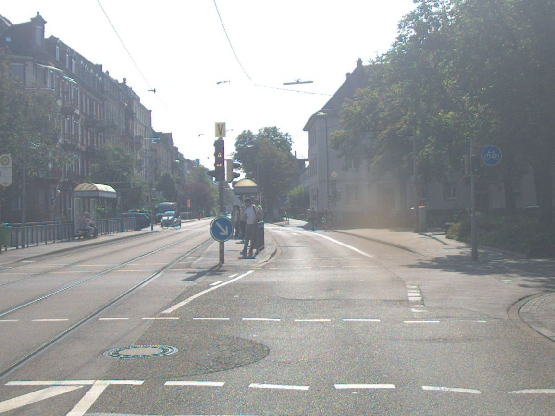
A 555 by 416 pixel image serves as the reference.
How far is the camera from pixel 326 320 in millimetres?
10642

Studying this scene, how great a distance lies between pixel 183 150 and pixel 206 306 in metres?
9.61

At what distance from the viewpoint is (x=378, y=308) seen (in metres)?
12.0

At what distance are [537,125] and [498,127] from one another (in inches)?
124

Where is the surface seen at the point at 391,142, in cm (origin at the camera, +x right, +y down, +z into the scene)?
(822, -449, 5554)

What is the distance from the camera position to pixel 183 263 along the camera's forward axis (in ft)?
72.1

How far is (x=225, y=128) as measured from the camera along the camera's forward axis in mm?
21722

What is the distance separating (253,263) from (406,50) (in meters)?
11.5

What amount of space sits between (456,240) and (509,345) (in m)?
22.9

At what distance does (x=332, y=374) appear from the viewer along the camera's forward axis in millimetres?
7028

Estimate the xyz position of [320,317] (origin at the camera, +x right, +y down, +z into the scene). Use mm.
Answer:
(602, 1461, 10874)

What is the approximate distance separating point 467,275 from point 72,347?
1106cm

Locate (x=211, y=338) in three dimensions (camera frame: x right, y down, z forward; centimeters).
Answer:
(-77, 145, 907)

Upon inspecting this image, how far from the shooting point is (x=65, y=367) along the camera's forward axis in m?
7.49

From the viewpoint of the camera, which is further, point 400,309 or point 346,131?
point 346,131

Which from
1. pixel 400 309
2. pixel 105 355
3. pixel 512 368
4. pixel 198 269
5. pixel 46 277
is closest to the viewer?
pixel 512 368

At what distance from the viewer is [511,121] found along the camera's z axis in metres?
26.6

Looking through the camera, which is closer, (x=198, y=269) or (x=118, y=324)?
(x=118, y=324)

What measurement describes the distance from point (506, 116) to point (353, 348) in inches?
780

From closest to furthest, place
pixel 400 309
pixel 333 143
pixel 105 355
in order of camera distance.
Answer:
pixel 105 355 < pixel 400 309 < pixel 333 143

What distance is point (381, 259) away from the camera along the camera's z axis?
78.6ft

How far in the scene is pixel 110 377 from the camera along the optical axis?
6.99m
